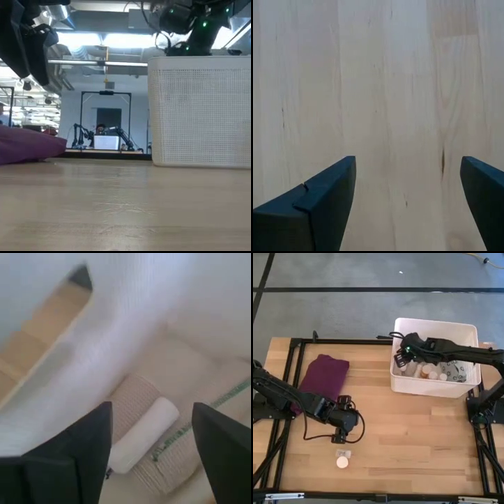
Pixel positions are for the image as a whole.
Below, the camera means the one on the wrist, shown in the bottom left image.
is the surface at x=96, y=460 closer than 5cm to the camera nope
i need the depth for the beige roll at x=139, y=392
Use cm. 23.7cm
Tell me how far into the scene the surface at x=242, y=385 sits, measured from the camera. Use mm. 225mm
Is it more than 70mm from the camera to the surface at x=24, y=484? nope
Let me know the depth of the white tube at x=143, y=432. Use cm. 21.5cm
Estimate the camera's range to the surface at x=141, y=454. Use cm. 21.3cm
